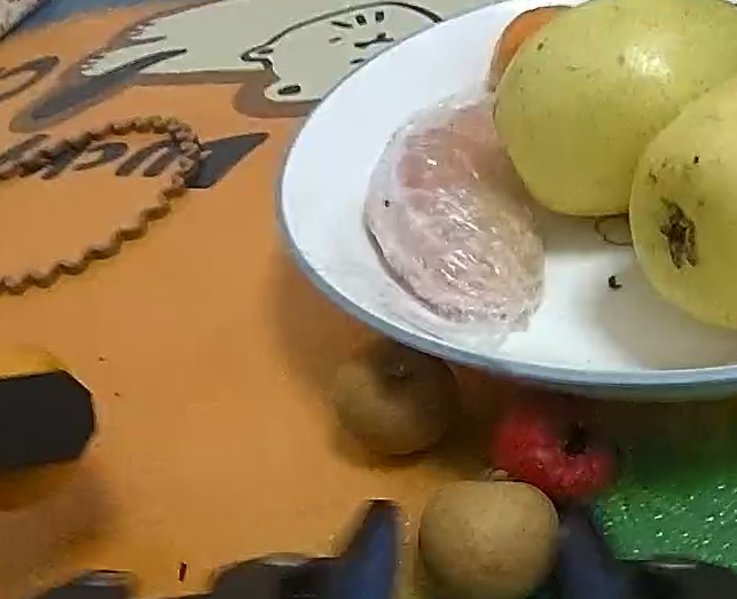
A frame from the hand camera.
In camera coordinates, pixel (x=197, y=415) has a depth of 9 inches.
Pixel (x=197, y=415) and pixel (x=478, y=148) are 4 inches apart.
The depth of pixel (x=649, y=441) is 7 inches.
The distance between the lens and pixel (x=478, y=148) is 10 inches.
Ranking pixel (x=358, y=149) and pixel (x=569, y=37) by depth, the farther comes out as pixel (x=358, y=149).
